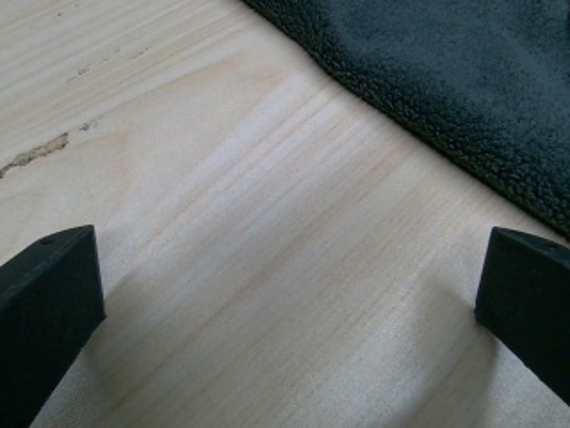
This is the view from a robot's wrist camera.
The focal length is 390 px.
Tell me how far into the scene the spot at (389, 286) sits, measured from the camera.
Its depth is about 10.2 centimetres.
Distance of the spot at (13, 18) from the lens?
Approximately 13.9 centimetres.
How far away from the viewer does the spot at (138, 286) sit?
Estimated at 9.7 centimetres.
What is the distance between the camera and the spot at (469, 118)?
Its depth is about 12.0 centimetres.
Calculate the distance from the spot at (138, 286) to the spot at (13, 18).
Looks like 12.1 centimetres.
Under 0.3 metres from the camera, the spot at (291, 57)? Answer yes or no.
yes
